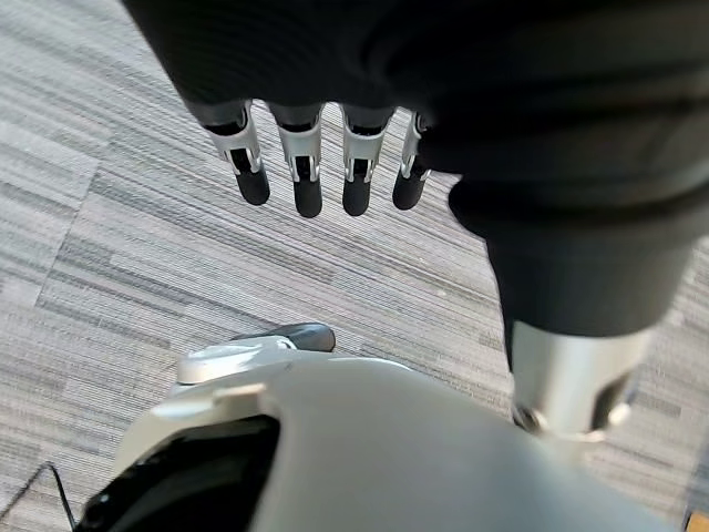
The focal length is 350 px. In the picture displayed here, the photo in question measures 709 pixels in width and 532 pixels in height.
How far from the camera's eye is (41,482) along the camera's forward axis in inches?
23.65

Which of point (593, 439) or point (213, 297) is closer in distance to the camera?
point (593, 439)

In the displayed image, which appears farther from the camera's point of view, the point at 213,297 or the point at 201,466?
the point at 213,297

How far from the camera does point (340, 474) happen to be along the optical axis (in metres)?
0.083

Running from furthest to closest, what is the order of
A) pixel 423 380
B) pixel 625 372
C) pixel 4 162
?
pixel 4 162
pixel 423 380
pixel 625 372

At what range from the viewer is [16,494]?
595 millimetres

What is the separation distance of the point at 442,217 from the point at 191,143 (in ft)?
1.661

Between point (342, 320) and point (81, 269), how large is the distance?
0.460 meters

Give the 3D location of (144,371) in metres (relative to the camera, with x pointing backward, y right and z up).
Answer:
(-0.622, -0.389, -0.154)

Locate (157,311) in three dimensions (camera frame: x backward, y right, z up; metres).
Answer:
(-0.618, -0.363, -0.046)

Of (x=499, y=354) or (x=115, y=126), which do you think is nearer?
(x=115, y=126)

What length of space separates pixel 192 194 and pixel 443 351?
587 mm

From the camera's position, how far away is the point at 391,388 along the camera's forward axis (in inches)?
4.38

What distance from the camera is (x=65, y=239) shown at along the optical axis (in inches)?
22.99

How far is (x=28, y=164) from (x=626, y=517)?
2.706 ft

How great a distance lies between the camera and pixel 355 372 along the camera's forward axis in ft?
0.401

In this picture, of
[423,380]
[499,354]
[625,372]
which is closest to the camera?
[625,372]

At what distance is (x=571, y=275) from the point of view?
0.069 meters

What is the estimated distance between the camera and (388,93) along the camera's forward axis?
7.1 centimetres

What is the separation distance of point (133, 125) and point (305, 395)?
0.686 meters

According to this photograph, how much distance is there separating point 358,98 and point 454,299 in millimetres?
718

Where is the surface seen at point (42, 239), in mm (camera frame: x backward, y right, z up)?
(-577, -532, 77)

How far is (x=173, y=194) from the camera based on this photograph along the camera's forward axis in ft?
2.017
